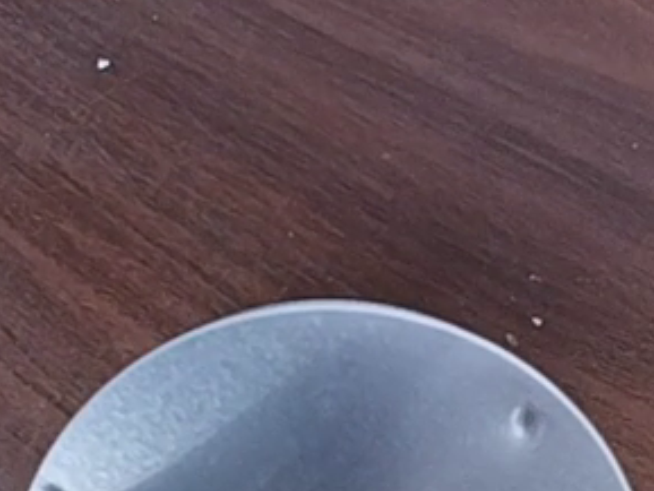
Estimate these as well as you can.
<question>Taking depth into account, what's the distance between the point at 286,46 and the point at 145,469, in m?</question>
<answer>0.151 m</answer>
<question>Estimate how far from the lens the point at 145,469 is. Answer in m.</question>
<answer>0.096 m</answer>
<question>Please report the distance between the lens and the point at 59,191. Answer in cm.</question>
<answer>21.1 cm</answer>
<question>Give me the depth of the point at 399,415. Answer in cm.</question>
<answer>9.6 cm</answer>
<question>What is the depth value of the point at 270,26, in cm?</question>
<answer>22.0 cm</answer>
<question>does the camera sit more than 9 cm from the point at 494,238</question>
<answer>yes</answer>
